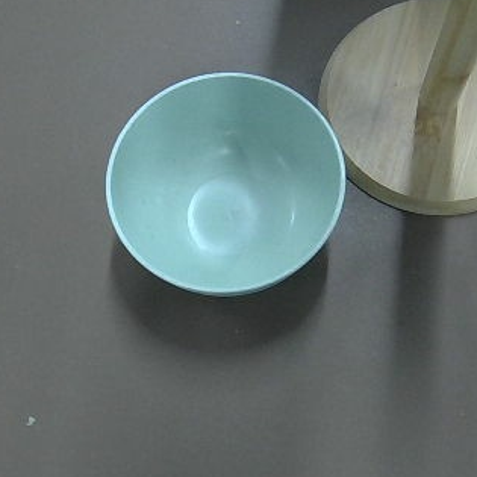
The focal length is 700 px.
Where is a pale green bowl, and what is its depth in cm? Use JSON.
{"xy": [226, 174], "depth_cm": 43.6}
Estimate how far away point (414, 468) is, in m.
0.40
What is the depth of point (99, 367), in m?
0.42
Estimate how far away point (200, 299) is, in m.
0.43
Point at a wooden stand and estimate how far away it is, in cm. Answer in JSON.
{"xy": [438, 96], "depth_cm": 41.7}
